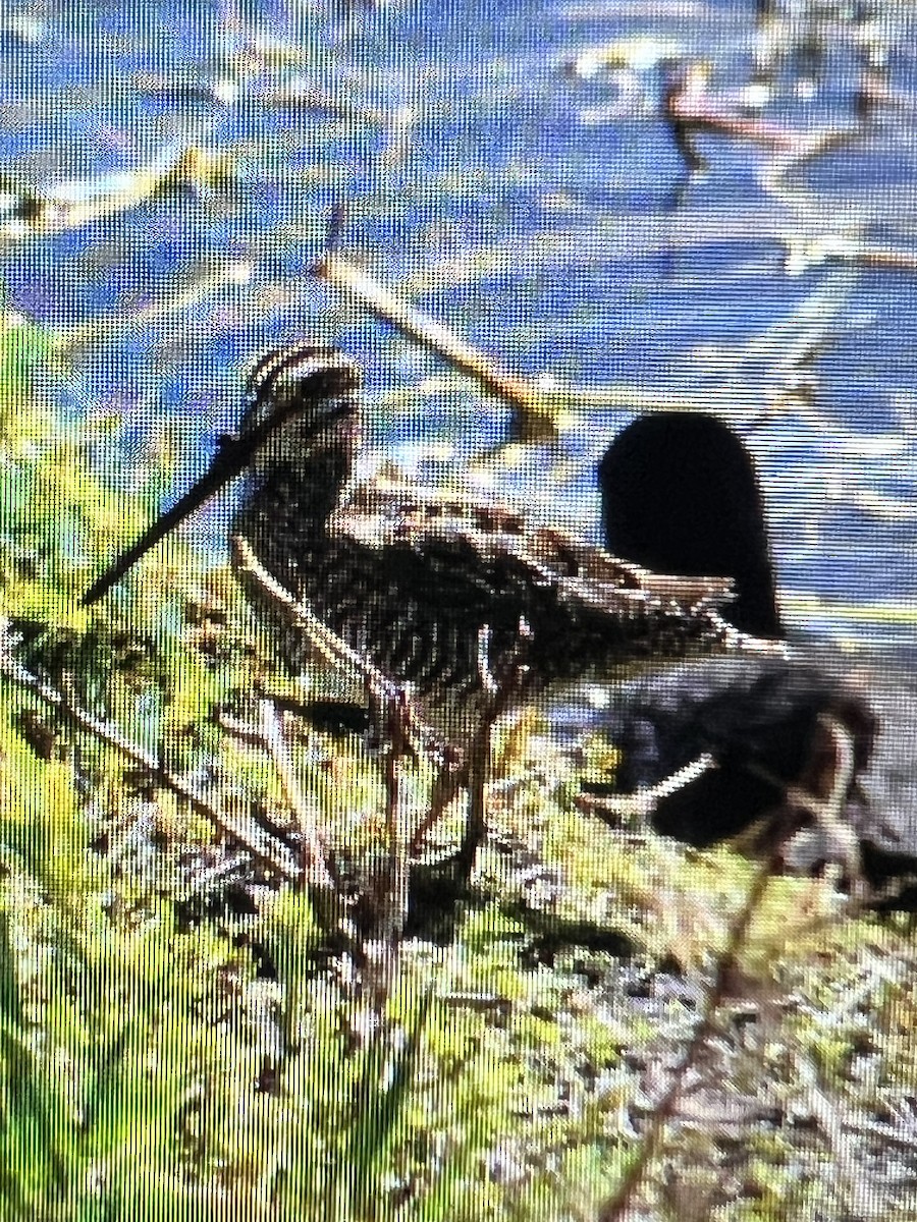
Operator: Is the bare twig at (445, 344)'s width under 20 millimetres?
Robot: yep
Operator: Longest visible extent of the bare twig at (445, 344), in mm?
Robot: 90 millimetres
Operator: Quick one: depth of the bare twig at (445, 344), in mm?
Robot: 451 millimetres
